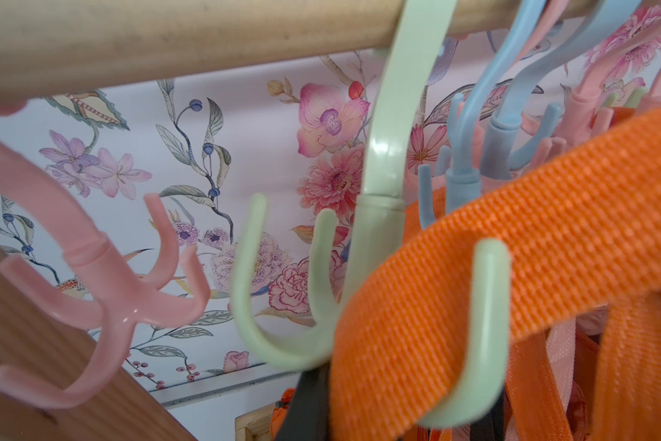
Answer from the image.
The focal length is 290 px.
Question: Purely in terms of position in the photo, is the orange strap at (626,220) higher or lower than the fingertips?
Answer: higher

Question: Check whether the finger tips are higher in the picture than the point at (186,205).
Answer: no

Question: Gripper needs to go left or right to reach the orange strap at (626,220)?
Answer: right

